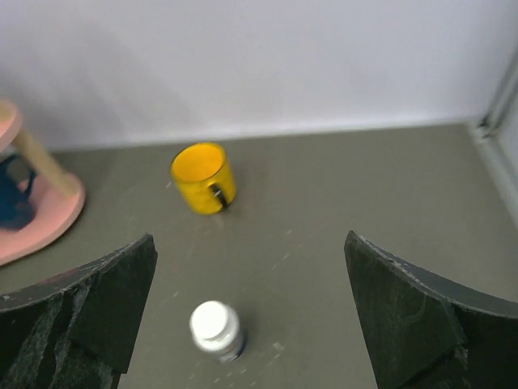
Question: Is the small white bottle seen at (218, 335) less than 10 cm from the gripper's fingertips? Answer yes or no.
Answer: no

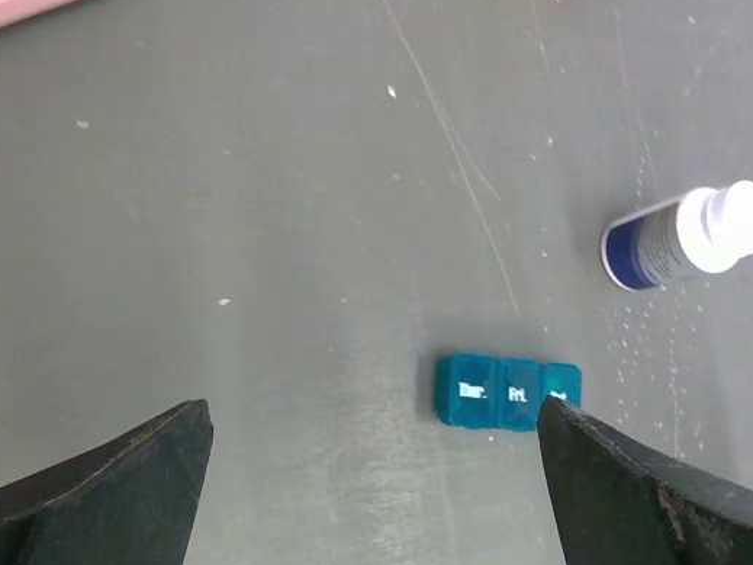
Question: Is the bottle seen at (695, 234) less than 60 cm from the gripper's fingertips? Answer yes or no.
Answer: yes

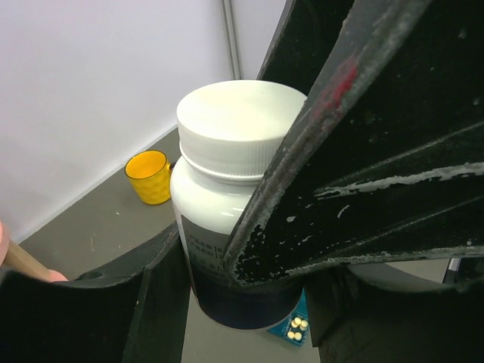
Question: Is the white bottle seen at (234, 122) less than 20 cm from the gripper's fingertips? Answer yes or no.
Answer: yes

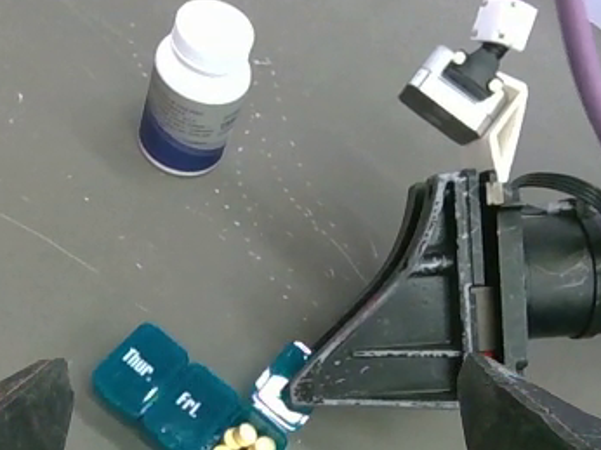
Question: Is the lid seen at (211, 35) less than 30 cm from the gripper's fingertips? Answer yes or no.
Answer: yes

